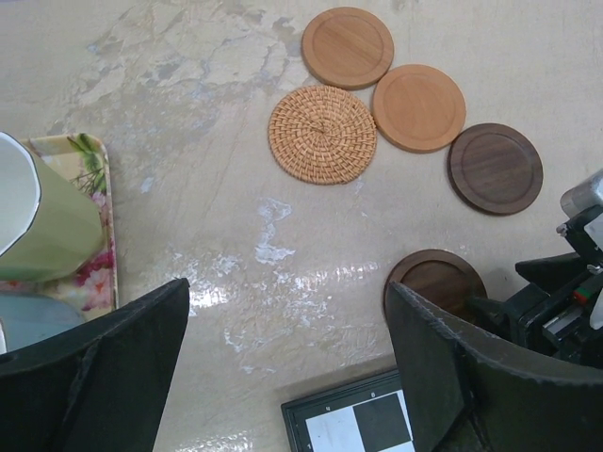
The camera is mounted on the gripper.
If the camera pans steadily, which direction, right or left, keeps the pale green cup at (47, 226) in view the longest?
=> Left.
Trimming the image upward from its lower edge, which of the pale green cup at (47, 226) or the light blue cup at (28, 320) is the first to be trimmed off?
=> The light blue cup.
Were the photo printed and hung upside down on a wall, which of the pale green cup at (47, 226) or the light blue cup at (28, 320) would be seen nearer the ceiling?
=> The light blue cup.
